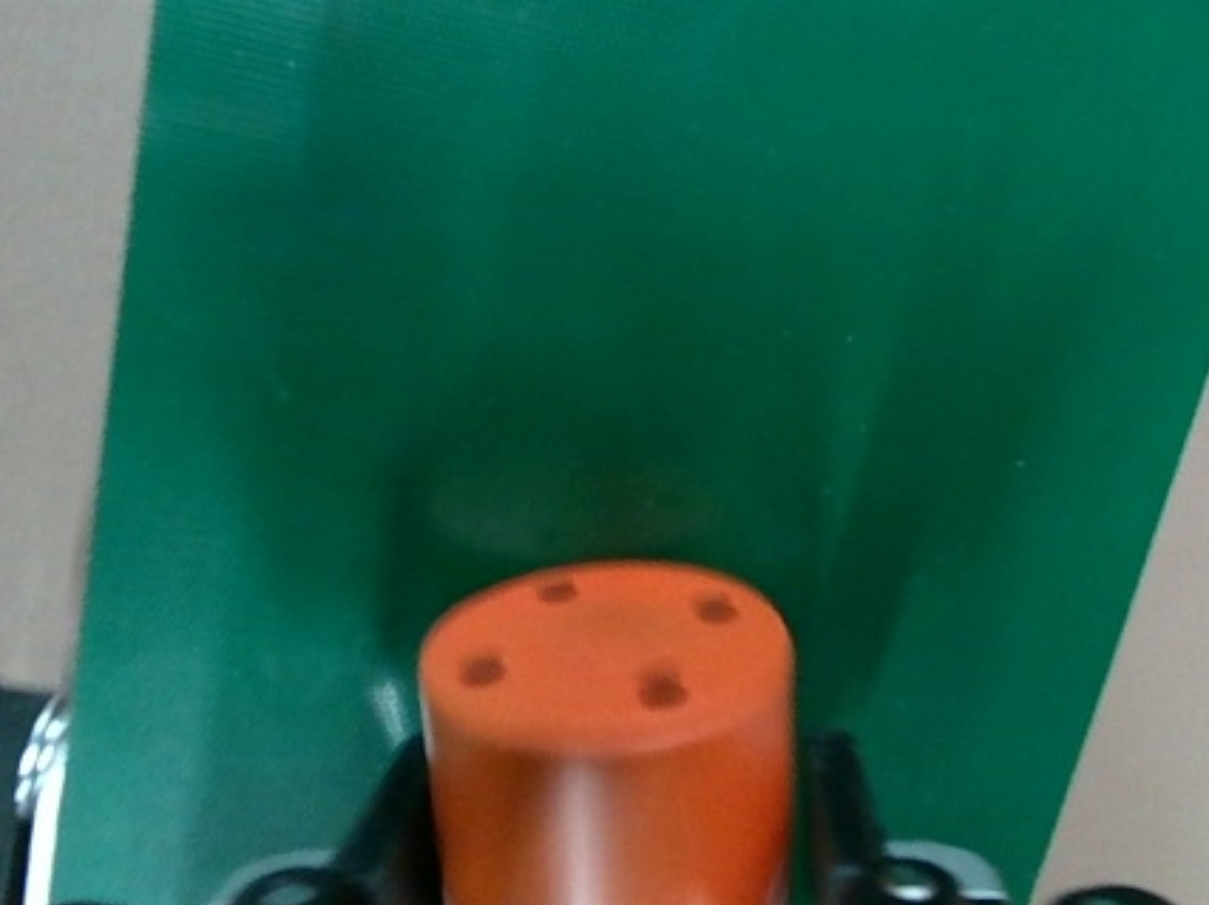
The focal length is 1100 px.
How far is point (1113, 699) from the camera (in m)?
0.258
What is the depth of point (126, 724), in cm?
14.7
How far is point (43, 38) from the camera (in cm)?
18.7
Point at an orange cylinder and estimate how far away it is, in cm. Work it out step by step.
Pixel: (608, 702)
Edge pixels: (435, 802), (790, 802)
Size in the image = 790 - 435 = 355 px
Actual size ~ 4.1 cm
Distance = focal length * actual size / size in the image = 1100 * 4.1 / 355 = 12.7 cm
